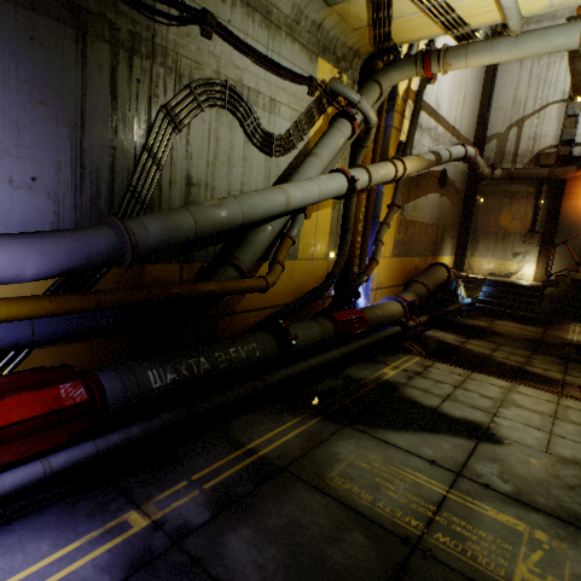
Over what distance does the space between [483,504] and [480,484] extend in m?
0.36

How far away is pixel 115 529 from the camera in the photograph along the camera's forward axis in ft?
10.9

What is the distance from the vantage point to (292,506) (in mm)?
3910

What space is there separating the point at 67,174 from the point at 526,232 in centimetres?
1918

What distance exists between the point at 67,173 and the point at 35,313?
2.01 m

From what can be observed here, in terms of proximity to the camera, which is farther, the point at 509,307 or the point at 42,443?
the point at 509,307

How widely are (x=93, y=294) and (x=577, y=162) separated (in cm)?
2006

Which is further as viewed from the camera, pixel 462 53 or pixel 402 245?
pixel 402 245

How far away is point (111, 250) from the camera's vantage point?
4145 mm

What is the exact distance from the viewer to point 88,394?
421 centimetres

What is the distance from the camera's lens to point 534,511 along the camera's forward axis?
4348 mm

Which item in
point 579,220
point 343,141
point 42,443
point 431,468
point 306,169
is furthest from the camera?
point 579,220

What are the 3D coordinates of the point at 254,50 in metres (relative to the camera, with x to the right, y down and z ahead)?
(-0.67, -4.31, 6.80)

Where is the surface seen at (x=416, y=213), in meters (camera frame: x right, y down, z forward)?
(4.66, -2.93, 14.85)

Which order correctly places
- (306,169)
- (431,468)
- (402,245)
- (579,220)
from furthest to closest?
(579,220)
(402,245)
(306,169)
(431,468)

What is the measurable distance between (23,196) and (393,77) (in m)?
8.62

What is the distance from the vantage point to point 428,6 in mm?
7335

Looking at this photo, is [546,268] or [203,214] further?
[546,268]

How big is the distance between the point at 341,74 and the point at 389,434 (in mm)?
7962

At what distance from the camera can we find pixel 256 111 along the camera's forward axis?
7.10 meters

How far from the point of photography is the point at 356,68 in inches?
384

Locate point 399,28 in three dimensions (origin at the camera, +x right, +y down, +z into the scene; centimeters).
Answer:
(232, -568, 845)

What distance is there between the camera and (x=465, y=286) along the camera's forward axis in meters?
18.2
